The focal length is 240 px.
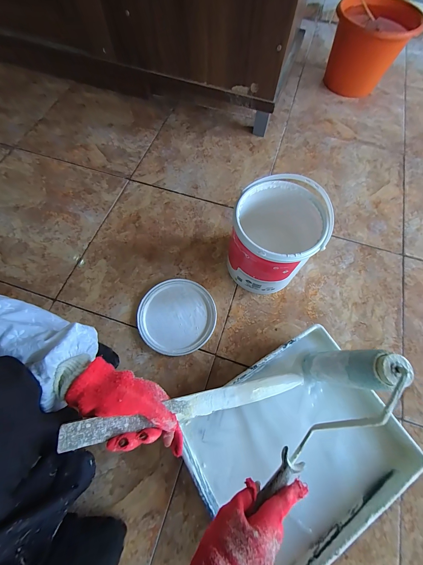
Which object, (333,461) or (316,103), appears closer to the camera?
(333,461)

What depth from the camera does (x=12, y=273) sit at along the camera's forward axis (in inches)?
22.92

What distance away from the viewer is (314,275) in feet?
1.99

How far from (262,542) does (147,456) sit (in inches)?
10.37

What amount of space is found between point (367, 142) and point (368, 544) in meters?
1.05

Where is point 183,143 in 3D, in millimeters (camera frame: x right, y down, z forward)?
(-91, -457, 780)

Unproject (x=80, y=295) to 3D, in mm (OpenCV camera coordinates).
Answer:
(-317, 32, 572)

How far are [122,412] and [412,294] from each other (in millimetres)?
692

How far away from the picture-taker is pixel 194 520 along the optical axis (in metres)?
0.42

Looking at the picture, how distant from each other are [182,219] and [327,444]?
60.7 cm

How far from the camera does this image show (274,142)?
0.80 meters

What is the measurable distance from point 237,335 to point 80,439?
34.9cm

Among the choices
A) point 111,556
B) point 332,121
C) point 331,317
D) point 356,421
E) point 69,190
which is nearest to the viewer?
point 356,421

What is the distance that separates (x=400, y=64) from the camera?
98.3 centimetres

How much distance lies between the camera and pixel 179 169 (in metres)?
0.73

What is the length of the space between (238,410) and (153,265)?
38.2 cm

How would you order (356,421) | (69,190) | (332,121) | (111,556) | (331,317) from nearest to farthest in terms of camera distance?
(356,421) → (111,556) → (331,317) → (69,190) → (332,121)

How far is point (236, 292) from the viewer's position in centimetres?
58.2

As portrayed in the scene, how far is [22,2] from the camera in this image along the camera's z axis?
2.388ft

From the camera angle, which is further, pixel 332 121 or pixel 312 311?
pixel 332 121

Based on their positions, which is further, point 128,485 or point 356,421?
point 128,485

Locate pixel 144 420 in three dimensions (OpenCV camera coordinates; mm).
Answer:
(-86, 177, 304)

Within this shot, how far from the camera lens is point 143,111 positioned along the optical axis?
2.720 feet
